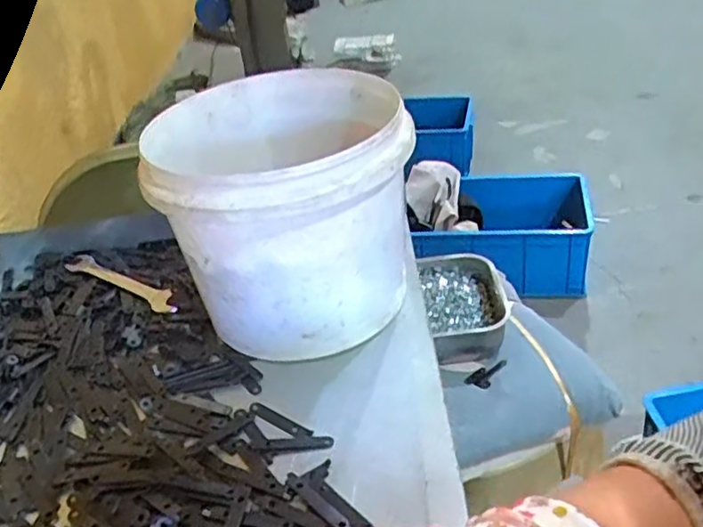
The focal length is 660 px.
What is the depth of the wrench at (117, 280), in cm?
57.3
